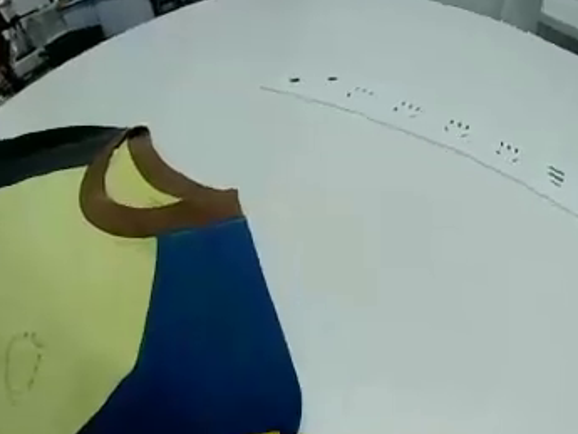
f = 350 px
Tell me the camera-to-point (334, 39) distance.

392 mm

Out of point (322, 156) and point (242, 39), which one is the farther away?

point (242, 39)

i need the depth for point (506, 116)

263 mm

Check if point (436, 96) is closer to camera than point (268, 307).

nope

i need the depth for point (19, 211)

205 mm

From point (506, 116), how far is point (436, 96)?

67 mm

